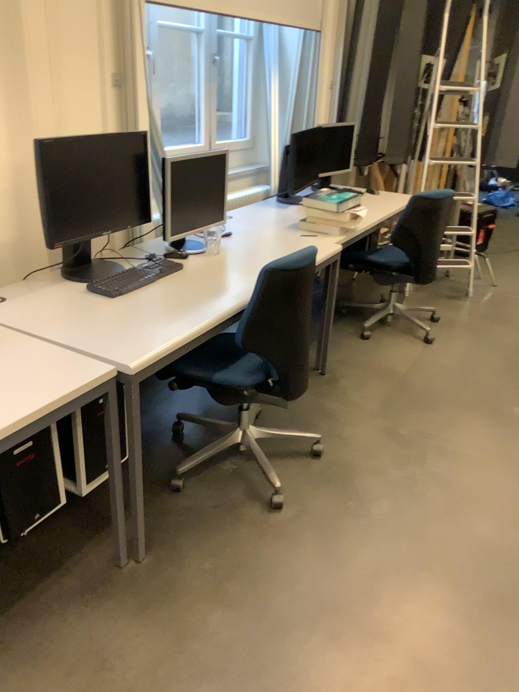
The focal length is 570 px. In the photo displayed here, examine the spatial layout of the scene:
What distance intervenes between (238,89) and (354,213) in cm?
178

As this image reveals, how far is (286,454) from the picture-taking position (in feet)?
8.02

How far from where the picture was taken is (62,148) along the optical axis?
191 cm

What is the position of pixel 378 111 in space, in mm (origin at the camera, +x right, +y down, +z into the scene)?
(899, -1704, 4285)

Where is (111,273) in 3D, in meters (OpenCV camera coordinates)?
(-0.57, -0.25, 2.19)

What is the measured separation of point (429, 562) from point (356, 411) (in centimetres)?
98

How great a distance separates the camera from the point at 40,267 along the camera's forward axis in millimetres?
2340

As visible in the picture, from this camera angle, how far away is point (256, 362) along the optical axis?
2.26m

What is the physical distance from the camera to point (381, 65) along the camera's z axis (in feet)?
13.8

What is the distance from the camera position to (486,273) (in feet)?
15.8

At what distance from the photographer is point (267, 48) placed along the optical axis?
14.2 ft

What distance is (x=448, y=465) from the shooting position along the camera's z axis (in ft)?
8.02

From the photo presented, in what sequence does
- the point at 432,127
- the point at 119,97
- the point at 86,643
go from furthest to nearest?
the point at 432,127, the point at 119,97, the point at 86,643

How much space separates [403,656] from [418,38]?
13.3ft

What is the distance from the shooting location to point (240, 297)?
2.07 metres

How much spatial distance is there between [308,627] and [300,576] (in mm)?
189

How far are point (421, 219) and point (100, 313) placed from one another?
2.18m

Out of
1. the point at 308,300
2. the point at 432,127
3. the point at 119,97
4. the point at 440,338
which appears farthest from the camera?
the point at 432,127

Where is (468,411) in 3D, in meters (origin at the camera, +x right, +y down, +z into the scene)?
(1.04, 0.36, 2.85)

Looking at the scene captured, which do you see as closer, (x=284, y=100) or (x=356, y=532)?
(x=356, y=532)

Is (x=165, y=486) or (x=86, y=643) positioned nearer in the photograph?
(x=86, y=643)

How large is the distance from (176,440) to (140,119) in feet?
4.64

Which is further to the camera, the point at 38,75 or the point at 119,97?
the point at 119,97
